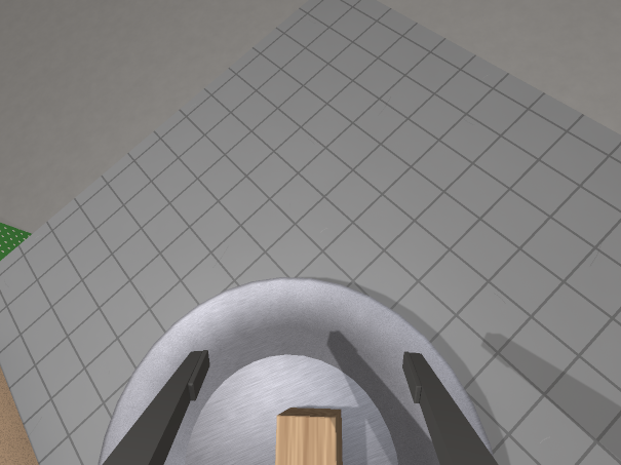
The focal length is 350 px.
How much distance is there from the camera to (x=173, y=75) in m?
1.709

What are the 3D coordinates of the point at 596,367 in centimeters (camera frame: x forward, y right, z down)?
(23.4, 19.3, 9.1)

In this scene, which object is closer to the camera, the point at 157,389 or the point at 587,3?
the point at 157,389

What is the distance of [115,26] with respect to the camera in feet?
6.303

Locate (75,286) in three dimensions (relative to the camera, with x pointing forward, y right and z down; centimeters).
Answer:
(32.9, -22.4, 5.2)

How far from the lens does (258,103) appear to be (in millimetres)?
364

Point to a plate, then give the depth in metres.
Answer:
(286, 369), 0.266 metres

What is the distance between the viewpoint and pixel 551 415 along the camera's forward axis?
0.230 m

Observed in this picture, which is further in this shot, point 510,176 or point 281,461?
point 510,176

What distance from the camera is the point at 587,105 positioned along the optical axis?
4.166 feet

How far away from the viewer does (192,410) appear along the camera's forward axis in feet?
0.875

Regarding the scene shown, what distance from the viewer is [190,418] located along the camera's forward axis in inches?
10.45

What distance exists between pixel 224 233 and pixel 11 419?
9.10 inches

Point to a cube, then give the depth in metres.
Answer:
[309,443], 0.213 metres

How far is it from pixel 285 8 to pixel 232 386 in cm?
191.0

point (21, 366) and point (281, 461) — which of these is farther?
point (21, 366)

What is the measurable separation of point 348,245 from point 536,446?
0.607ft

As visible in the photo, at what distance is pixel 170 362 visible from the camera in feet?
0.886

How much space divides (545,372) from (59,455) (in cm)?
37.7
